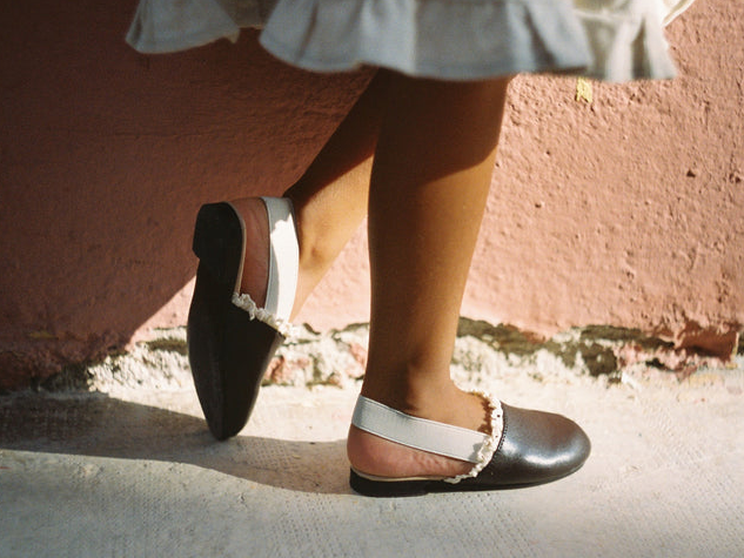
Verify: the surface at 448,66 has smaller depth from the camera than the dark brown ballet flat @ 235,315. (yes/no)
yes
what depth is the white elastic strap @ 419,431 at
about 0.889m
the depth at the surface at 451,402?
about 0.901m
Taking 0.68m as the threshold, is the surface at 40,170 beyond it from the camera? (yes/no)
yes
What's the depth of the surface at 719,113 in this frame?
about 1.073m
